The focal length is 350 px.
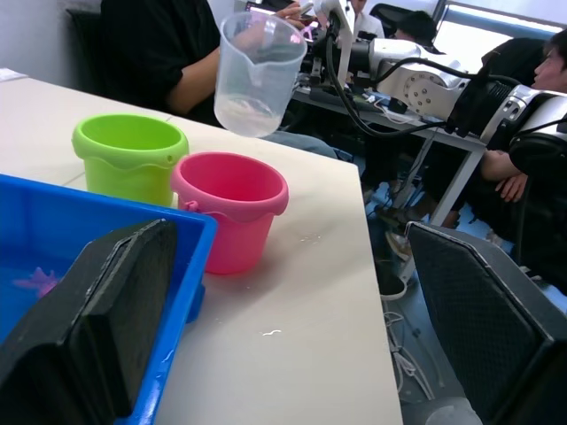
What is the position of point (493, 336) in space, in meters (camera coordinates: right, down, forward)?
(0.040, 0.023, 0.064)

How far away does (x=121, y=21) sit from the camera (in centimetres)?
85.5

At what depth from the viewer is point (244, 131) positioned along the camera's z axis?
1.353 ft

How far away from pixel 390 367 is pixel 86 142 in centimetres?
33.9

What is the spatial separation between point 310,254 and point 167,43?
780mm

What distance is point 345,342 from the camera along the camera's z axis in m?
0.303

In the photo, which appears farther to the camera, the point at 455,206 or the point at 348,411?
the point at 455,206

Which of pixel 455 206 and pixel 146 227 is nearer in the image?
pixel 146 227

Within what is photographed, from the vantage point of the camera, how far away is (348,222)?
0.478 metres

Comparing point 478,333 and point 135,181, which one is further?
point 135,181

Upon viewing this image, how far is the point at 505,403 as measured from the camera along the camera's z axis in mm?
62

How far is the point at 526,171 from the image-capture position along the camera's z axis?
1.096ft

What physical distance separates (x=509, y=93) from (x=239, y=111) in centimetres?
27.8

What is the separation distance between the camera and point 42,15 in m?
0.789

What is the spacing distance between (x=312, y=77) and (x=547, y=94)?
232mm

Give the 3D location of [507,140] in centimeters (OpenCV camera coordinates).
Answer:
(23.2, -7.3, 35.0)

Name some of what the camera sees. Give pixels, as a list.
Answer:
- bright window [496,36]
- blue-grey floor [411,310]

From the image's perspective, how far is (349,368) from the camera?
280mm
